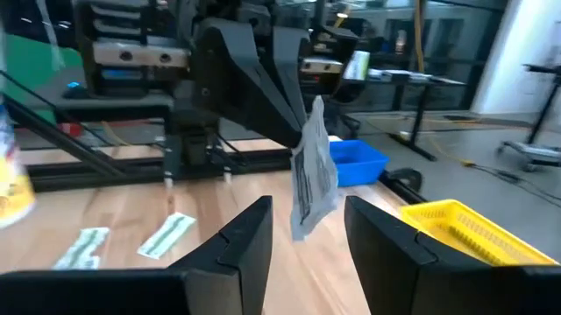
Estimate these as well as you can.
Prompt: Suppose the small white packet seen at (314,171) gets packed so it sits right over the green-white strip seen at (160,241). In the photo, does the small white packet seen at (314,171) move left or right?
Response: left

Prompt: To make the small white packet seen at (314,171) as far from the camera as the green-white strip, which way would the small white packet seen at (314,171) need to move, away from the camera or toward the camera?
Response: away from the camera

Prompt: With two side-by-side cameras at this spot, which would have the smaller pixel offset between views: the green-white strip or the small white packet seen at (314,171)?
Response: the green-white strip

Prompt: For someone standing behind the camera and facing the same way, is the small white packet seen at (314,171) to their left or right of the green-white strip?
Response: right

